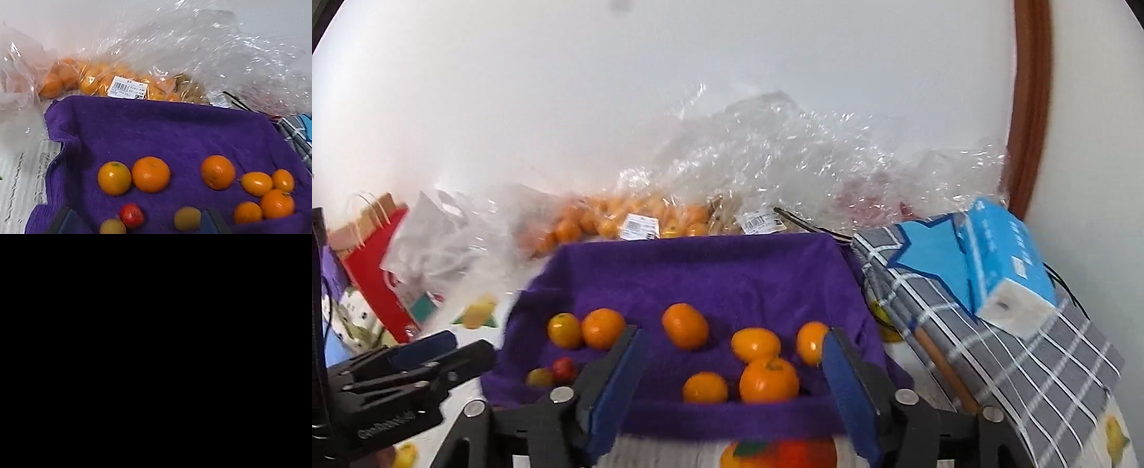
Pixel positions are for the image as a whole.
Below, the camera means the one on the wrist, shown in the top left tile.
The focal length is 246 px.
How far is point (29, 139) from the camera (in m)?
0.30
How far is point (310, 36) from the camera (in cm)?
45.2
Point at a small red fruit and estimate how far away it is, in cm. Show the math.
Position in the image: (131, 215)
Endpoints: (125, 205), (138, 227)
Size in the image = √((138 - 125)² + (227 - 205)²) = 26 px
Physical size ≈ 2.4 cm
Depth = focal length · physical size / size in the image = 246 · 2.4 / 26 = 22.7 cm
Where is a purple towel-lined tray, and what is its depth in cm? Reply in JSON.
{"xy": [170, 127], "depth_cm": 36.1}
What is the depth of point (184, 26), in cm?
41.1
